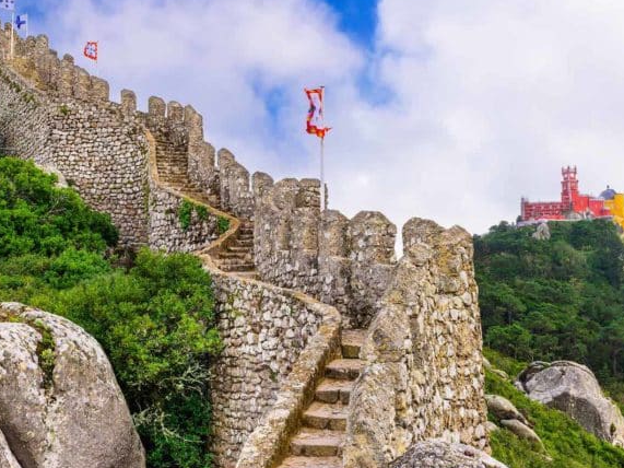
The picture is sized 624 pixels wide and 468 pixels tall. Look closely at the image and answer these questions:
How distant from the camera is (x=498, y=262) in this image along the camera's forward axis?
50.0 meters

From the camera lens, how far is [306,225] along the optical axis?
1017 centimetres

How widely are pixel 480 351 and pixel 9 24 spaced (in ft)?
115

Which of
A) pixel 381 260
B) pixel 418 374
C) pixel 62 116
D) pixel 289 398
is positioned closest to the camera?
pixel 418 374

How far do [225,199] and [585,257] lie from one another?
41841mm

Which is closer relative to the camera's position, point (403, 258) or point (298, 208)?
point (403, 258)

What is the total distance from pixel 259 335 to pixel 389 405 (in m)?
5.25

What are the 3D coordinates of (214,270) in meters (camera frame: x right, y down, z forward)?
(-1.76, 0.66, 11.85)

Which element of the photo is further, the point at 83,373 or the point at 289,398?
the point at 83,373

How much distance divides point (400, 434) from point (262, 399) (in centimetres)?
504

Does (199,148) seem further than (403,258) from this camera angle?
Yes

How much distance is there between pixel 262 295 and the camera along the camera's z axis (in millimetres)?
10157

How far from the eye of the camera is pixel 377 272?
27.6 feet

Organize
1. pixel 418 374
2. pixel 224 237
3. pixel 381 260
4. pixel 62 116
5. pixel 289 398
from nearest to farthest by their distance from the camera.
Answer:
pixel 418 374 < pixel 289 398 < pixel 381 260 < pixel 224 237 < pixel 62 116

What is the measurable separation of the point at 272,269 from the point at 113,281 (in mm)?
3151

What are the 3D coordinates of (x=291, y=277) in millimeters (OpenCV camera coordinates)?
(-343, 676, 10417)

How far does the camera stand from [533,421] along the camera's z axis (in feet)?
65.4

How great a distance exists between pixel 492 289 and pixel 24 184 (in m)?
30.5

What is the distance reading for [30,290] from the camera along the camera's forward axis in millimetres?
12723

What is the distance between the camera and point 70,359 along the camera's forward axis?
850 cm

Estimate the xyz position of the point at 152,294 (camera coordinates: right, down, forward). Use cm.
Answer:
(-282, 107, 1146)

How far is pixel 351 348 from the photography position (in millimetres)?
8125

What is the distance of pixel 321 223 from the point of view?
379 inches
